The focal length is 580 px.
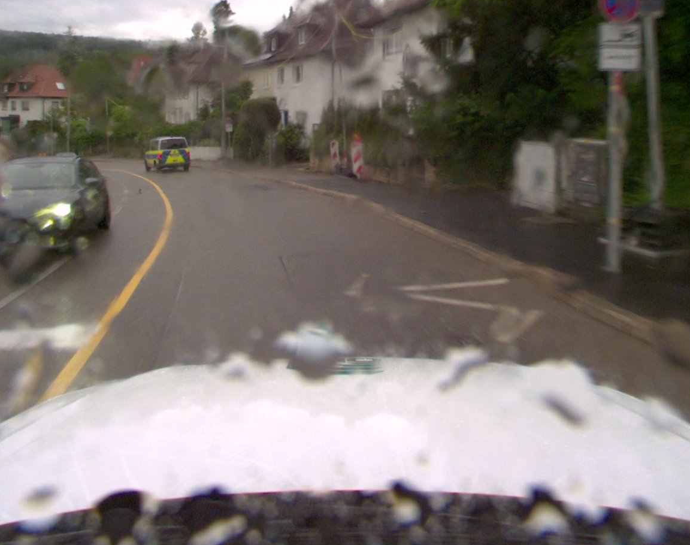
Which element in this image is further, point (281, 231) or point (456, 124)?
point (456, 124)

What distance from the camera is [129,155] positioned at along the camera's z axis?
56521mm

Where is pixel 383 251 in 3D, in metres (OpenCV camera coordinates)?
(0.56, -0.33, 8.75)

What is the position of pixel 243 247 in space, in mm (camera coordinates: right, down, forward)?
(-1637, -412, 9411)

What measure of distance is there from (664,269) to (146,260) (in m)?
6.75

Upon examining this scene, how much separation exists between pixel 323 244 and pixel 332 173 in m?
14.3

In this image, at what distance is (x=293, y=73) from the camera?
113 ft

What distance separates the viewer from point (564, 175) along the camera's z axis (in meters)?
9.87

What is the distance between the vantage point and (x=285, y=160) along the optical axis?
30700 mm

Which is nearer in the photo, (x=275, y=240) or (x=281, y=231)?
(x=275, y=240)

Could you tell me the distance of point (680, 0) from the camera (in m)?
7.24

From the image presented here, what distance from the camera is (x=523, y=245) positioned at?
8.14m

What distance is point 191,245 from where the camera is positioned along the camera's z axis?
999cm

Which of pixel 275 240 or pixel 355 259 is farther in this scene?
pixel 275 240

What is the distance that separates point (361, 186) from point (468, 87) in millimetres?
5672

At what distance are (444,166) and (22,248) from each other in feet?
32.8

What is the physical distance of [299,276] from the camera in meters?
7.39

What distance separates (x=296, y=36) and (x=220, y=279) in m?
34.8

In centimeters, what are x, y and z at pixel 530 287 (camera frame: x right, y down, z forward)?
(186, 12, 610)

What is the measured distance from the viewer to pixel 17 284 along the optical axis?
7.83 meters

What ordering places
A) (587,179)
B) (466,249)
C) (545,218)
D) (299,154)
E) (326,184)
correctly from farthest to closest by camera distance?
(299,154), (326,184), (545,218), (587,179), (466,249)

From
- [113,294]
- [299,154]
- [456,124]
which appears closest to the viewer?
[113,294]

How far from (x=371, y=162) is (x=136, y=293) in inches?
520
